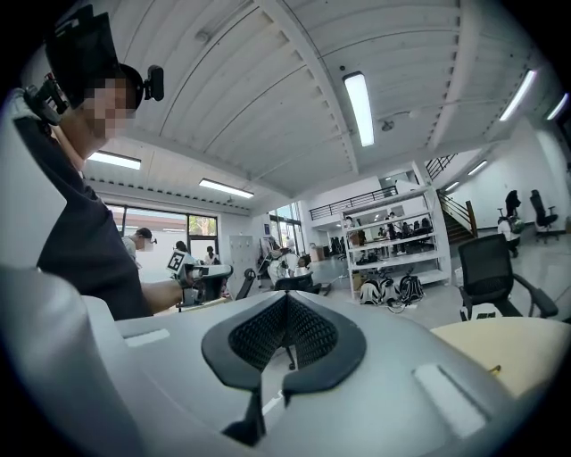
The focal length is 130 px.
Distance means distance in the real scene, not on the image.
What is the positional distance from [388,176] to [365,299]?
26.914ft

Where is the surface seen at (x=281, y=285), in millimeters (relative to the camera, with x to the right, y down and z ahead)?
(-47, 463, 963)

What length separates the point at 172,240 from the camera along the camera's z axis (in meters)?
2.88

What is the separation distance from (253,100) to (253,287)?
4525 millimetres

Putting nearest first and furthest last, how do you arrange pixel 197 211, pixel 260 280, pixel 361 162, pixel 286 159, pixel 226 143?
pixel 226 143
pixel 286 159
pixel 361 162
pixel 197 211
pixel 260 280

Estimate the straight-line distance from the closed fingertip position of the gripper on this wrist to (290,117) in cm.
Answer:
203.3

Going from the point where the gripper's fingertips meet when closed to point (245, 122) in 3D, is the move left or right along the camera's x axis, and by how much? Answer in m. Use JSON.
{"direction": "left", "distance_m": 0.544}

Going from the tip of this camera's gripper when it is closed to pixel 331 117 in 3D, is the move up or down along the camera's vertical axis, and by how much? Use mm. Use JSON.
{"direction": "up", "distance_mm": 1553}

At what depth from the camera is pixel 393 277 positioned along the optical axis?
2.06 m

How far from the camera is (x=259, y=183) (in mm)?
2838

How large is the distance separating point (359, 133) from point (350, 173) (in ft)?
5.79

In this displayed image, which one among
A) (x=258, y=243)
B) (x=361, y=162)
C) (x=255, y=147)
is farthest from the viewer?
(x=258, y=243)

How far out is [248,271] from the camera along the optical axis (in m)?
1.85

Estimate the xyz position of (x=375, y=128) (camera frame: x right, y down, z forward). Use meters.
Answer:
(1.459, -1.603, 1.724)

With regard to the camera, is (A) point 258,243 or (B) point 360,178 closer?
(B) point 360,178

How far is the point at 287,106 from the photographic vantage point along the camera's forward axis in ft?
4.41

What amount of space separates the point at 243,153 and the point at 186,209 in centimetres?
242.8

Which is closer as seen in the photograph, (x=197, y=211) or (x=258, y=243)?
(x=197, y=211)

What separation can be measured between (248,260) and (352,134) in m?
4.08

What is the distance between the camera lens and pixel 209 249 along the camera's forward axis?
11.725ft

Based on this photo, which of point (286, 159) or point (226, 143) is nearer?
point (226, 143)

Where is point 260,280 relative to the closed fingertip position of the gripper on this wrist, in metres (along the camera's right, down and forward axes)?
(-0.948, 1.905, 4.276)

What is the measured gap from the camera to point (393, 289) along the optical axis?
1.79m

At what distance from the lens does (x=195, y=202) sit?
10.790 feet

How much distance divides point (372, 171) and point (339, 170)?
80.9 cm

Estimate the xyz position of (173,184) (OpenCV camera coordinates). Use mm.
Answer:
(-2507, -872, 2365)

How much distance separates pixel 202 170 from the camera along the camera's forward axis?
7.290 ft
